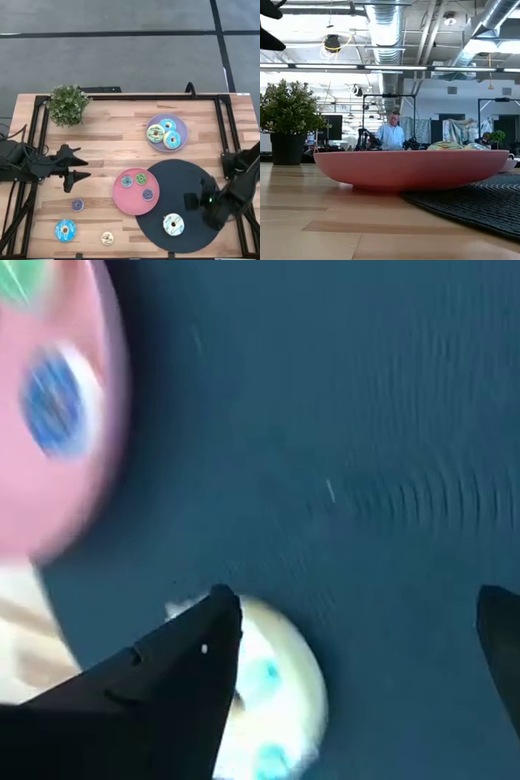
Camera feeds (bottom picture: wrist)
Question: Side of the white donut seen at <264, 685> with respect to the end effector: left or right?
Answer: left

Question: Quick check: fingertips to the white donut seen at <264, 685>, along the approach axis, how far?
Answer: 0.059 m

